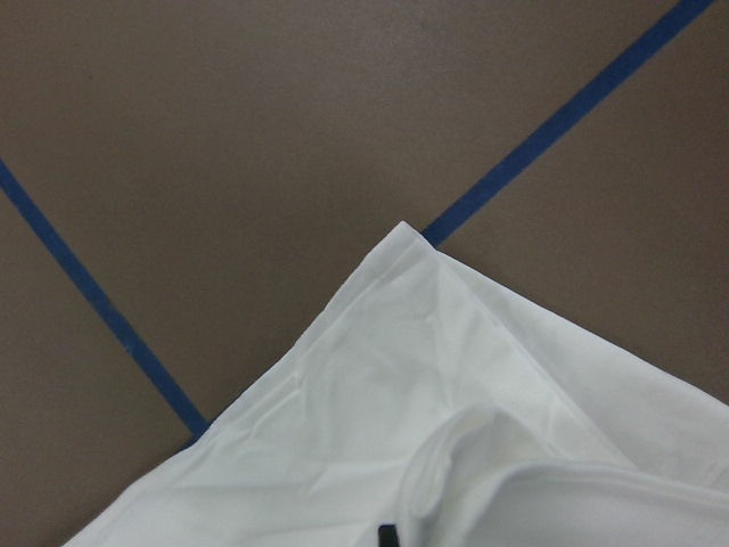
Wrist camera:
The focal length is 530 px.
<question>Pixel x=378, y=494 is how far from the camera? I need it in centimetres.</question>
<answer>About 23.9 centimetres.</answer>
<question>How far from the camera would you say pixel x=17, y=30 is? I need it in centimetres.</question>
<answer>The camera is 28.4 centimetres from pixel x=17, y=30.</answer>
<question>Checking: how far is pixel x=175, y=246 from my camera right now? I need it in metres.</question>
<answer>Approximately 0.263 metres.</answer>
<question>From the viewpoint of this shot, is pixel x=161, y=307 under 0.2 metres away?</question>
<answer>No.</answer>
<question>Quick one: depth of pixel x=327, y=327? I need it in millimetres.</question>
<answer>Depth: 247 millimetres.</answer>
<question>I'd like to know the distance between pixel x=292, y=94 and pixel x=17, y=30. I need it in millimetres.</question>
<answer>Straight line: 162 millimetres.</answer>
